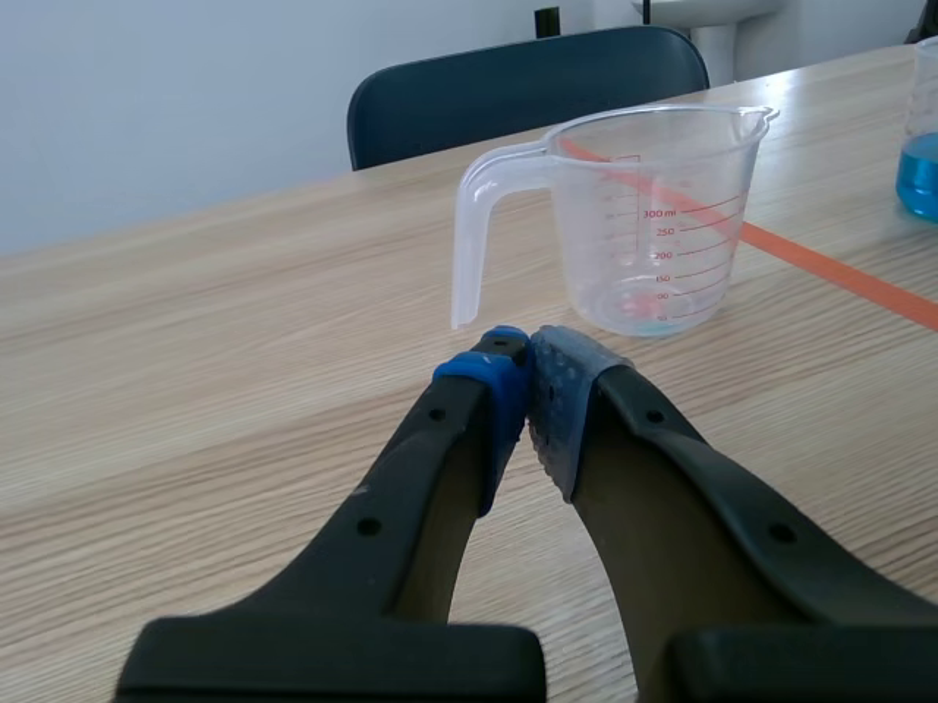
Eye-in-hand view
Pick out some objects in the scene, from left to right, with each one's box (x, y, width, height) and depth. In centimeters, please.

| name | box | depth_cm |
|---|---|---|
| dark chair | [347, 26, 362, 144] | 64.6 |
| clear plastic measuring cup | [451, 104, 326, 233] | 21.8 |
| orange tape strip | [561, 139, 377, 192] | 30.5 |

